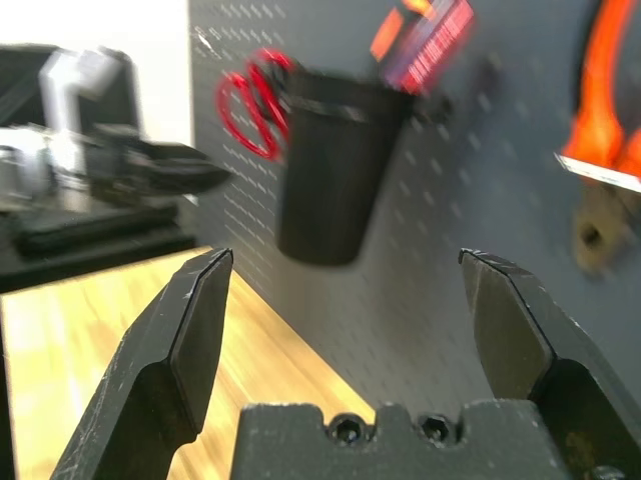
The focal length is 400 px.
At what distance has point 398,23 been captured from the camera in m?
0.25

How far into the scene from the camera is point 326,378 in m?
0.43

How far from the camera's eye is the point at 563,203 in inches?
8.77

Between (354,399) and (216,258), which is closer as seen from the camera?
(216,258)

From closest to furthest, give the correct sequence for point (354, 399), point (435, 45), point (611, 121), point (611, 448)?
point (611, 448), point (611, 121), point (435, 45), point (354, 399)

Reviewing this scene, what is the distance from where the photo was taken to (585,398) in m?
0.07

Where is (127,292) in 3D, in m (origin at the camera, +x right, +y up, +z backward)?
(-0.257, -0.074, -0.544)

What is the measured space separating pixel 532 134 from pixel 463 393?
0.20 meters

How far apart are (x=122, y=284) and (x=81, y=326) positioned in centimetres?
9.4

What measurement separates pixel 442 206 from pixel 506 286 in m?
0.20

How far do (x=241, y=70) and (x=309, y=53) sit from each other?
14.1 centimetres

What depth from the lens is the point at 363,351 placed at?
395mm

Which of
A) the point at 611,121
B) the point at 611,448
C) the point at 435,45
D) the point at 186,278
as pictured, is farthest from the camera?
the point at 435,45

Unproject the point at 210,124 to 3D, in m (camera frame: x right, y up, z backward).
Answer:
(-0.154, 0.169, -0.587)

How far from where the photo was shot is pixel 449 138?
27.3 cm

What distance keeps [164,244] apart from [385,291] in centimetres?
69.9

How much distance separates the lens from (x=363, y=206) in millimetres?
249

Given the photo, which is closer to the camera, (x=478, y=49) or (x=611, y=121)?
(x=611, y=121)

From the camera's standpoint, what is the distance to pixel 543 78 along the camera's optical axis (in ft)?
0.72

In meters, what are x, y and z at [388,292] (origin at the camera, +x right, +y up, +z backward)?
(0.064, -0.048, -0.351)

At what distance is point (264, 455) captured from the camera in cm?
5.5

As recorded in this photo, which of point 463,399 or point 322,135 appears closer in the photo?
point 322,135

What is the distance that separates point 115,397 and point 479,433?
6.0cm
